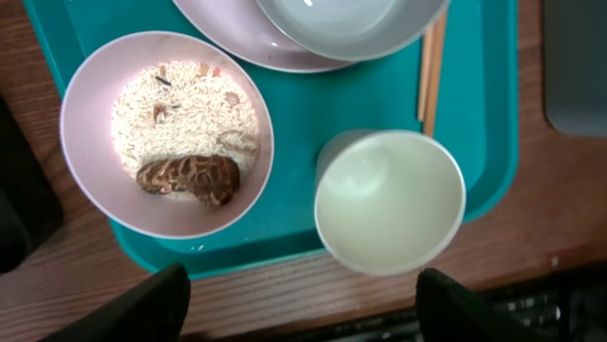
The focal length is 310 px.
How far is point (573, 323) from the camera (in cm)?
25.8
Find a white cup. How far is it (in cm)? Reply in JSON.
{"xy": [389, 199], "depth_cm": 20.1}
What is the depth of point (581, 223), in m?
0.264
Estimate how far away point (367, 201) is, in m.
0.215
